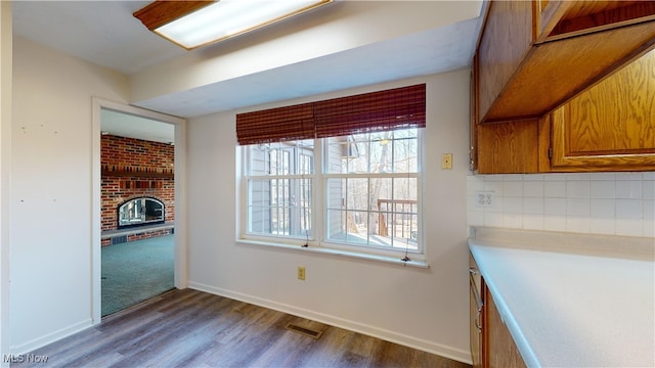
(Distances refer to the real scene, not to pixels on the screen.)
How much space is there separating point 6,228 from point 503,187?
114 inches

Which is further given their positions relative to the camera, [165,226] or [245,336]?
[165,226]

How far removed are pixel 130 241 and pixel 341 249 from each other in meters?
5.23

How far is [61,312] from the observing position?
6.67 ft

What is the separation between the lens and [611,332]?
24.9 inches

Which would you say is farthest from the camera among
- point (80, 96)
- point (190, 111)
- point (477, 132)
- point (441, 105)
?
point (190, 111)

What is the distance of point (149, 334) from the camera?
2.04m

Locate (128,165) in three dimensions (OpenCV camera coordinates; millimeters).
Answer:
(-4253, -405, 5414)

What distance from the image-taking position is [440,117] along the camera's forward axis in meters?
1.82

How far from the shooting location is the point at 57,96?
6.60ft

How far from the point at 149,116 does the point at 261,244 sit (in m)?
1.79

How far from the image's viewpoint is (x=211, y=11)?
144 centimetres

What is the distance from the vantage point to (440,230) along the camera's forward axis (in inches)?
71.5

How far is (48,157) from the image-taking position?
6.41 feet

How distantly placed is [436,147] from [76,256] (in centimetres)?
304

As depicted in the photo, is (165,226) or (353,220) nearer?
(353,220)

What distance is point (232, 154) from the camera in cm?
270

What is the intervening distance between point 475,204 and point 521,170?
0.45 m

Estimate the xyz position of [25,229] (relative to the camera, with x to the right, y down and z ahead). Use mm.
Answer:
(-2199, 331, 1843)

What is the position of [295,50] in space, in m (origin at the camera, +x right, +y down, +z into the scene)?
(-0.21, -0.85, 1.61)

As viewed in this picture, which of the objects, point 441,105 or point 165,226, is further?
point 165,226

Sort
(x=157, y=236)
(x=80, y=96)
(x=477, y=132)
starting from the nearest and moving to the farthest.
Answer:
(x=477, y=132) < (x=80, y=96) < (x=157, y=236)

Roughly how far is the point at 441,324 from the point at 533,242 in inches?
32.7
